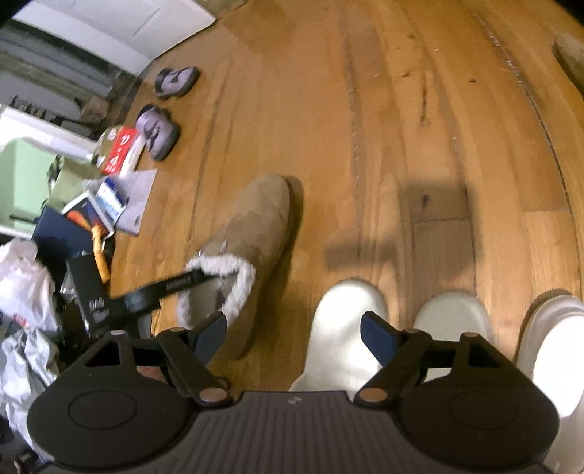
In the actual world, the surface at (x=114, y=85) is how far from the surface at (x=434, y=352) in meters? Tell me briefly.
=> About 2.722m, straight-line.
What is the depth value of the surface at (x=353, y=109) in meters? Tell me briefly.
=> Close to 0.366m.
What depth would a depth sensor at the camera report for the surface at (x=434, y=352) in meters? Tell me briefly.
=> Looks like 0.078m.
